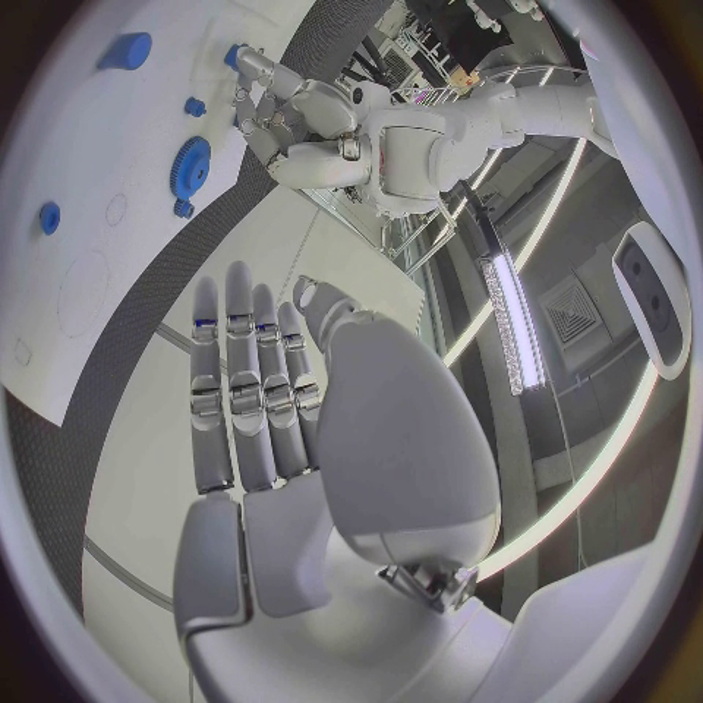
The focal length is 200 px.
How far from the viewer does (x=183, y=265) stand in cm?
27.1

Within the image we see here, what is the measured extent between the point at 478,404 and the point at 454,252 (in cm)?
208.5

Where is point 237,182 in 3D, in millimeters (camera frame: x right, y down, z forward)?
(-219, -280, 316)

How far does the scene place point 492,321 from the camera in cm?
216.1

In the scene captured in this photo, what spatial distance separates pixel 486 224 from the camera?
0.544 m

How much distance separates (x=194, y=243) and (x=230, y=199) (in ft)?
0.400

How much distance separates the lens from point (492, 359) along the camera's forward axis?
216.6 centimetres

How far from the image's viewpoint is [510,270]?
0.496 meters

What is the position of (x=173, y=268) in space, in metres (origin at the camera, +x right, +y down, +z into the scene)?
(-0.276, -0.108, 0.239)

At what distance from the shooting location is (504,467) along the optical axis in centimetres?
178.2

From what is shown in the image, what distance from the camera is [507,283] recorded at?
50.9cm

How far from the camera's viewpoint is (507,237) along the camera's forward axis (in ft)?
7.161

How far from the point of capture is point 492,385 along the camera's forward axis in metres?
2.141

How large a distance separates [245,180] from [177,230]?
0.219 m

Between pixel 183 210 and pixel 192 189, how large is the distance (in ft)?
0.089

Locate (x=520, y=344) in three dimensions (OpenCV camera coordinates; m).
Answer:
(0.544, -0.019, 0.470)
